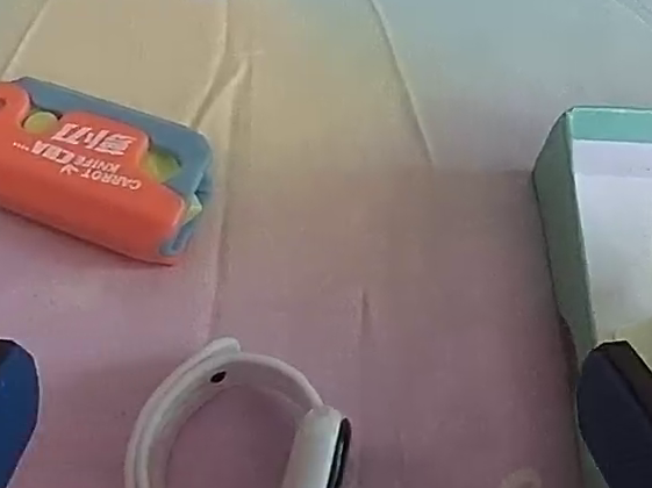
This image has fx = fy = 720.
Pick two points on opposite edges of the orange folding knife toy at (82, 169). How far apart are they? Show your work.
True span: about 3.8 cm
Edge pixels: (61, 233), (106, 102)
Span in the image = sqrt((106 - 61)^2 + (233 - 102)^2) = 139 px
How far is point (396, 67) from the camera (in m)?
0.236
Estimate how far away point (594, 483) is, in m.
0.151
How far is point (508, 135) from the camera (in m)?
0.224
